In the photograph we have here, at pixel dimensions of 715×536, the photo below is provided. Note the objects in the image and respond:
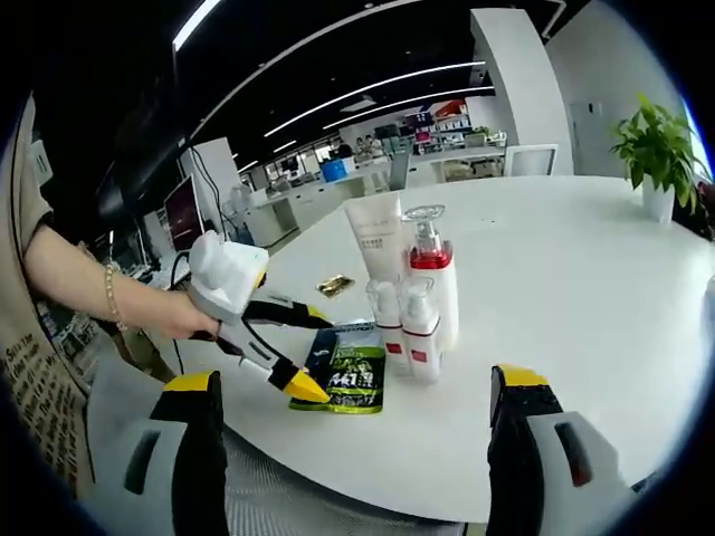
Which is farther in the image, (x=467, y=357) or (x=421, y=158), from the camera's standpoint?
(x=421, y=158)

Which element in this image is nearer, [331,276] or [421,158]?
[331,276]

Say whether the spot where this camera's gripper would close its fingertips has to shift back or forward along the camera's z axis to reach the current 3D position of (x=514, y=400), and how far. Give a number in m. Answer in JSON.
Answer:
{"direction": "back", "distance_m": 0.068}

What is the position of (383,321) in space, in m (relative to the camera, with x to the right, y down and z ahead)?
(0.025, 0.048, 0.205)

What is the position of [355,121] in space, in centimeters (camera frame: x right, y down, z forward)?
(0.9, -370.3, 513.7)

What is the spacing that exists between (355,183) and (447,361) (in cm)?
297.5

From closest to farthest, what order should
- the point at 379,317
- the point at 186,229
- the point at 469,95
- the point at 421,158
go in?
the point at 379,317, the point at 186,229, the point at 421,158, the point at 469,95

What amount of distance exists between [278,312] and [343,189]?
8.795ft

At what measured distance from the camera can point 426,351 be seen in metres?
0.191

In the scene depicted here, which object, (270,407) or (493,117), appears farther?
(493,117)

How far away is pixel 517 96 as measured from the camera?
57.11 inches

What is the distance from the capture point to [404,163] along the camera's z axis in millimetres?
1968

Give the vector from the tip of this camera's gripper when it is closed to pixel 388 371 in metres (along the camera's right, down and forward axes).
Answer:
(0.027, 0.065, 0.125)

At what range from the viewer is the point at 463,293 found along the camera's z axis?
330 millimetres

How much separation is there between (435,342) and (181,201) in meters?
0.809

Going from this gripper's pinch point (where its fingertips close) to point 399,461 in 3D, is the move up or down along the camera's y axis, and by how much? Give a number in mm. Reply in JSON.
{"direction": "down", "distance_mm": 116}

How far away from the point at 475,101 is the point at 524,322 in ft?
19.826

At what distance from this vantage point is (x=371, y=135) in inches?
205.36

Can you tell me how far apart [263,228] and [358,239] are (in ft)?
12.185

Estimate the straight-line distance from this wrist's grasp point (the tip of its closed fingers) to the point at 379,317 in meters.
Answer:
0.080

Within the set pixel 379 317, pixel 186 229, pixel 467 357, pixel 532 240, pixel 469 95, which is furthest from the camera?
pixel 469 95

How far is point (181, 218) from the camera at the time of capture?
2.063 ft

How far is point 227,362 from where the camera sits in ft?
1.133

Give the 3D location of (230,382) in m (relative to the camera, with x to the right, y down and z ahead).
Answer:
(-0.195, 0.180, 0.299)

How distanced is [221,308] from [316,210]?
2867 mm

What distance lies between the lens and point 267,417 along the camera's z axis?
0.231 metres

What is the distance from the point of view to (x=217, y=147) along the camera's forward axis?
361.9 cm
